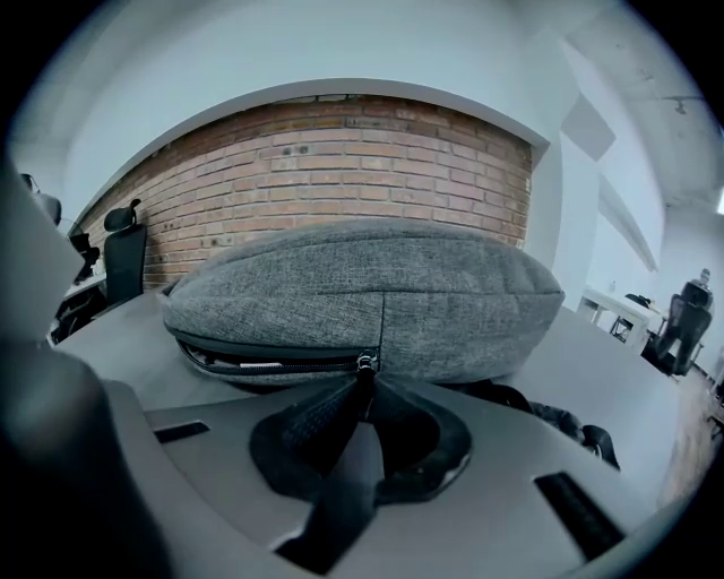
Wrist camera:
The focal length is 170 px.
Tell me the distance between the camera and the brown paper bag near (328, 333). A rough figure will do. I can't see the brown paper bag here.
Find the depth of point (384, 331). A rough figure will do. Close to 10cm.
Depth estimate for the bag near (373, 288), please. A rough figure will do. Estimated at 11cm.
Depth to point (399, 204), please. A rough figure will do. 61cm.
